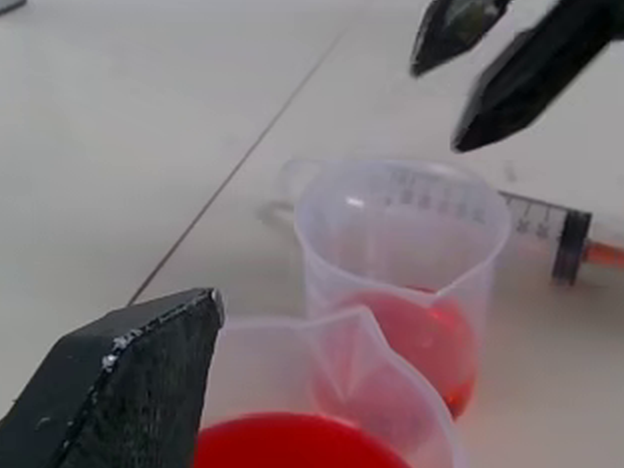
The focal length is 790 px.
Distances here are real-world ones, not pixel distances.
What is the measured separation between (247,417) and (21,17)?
1.472 feet

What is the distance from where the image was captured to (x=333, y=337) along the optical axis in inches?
8.46

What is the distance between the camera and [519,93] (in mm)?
285

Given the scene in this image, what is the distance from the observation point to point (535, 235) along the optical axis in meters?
0.387

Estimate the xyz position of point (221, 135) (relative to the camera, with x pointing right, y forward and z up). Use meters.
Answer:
(-0.051, 0.470, 0.057)

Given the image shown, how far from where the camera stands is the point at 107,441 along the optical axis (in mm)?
70

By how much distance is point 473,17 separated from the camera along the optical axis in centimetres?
32.2

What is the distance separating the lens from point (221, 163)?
44.8cm

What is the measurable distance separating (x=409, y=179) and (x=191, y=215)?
5.92 inches

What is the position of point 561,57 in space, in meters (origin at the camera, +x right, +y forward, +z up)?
(0.089, 0.275, 0.064)

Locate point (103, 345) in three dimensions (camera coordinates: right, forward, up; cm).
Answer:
(-2.0, 7.8, -1.1)

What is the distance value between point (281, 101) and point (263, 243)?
0.138m

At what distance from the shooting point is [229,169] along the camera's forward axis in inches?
17.43

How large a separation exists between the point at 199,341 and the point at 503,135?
23.3 centimetres

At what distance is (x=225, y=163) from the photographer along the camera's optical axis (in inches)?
17.63

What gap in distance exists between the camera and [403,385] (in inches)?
8.18
